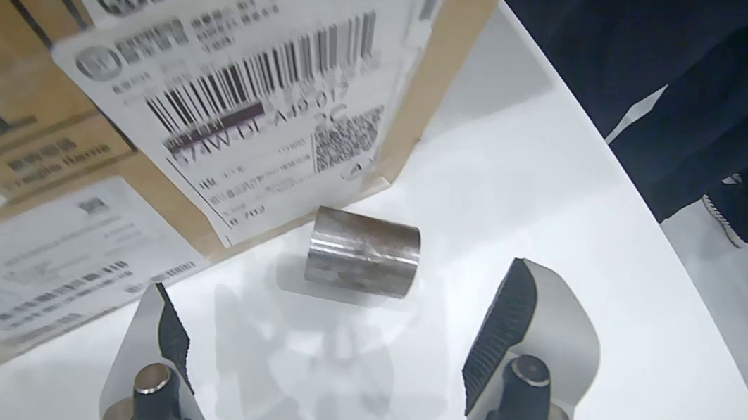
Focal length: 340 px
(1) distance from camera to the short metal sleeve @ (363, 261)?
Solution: The camera is 5.9 inches from the short metal sleeve @ (363, 261).
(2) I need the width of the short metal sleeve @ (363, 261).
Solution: My estimate is 1.9 inches.
